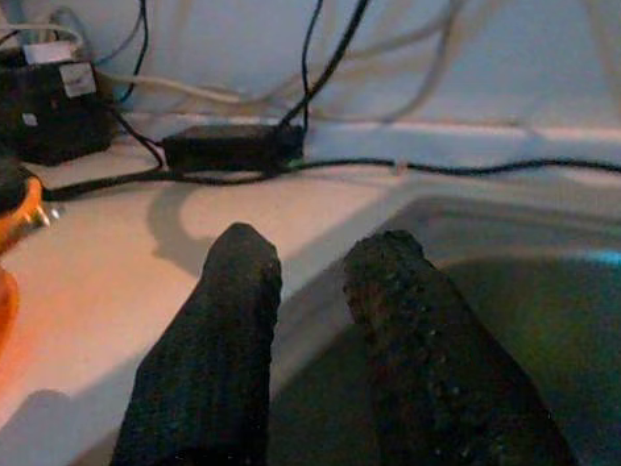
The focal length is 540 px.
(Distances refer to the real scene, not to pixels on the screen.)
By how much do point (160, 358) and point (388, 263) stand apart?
3.9 centimetres

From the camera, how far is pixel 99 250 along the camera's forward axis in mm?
357

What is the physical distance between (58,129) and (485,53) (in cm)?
45.4

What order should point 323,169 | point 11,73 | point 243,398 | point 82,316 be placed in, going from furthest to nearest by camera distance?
point 11,73, point 323,169, point 82,316, point 243,398

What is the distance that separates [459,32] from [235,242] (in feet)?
1.131

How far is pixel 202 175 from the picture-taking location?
48.9 centimetres

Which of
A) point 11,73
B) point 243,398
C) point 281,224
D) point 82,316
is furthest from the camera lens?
point 11,73

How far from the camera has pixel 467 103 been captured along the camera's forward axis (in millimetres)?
409

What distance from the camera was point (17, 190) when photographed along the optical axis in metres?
0.126

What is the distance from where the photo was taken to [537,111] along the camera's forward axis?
15.17 inches

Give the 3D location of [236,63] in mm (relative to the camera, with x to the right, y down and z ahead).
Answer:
(-73, -166, 508)

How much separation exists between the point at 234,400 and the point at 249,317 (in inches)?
0.53

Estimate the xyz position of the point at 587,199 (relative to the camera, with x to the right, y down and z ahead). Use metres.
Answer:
(0.181, -0.022, 0.355)

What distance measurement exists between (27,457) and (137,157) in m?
0.423

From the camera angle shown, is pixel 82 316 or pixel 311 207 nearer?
pixel 82 316

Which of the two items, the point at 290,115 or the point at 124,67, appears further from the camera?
the point at 124,67

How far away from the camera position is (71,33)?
0.626m

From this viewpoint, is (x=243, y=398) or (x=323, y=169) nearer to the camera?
(x=243, y=398)

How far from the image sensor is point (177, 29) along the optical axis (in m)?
0.535

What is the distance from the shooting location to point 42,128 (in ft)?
1.846

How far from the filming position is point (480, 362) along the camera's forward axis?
65 mm

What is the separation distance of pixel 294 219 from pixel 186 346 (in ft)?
1.023

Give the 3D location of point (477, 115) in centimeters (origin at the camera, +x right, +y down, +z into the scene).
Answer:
(12.8, -9.1, 40.9)
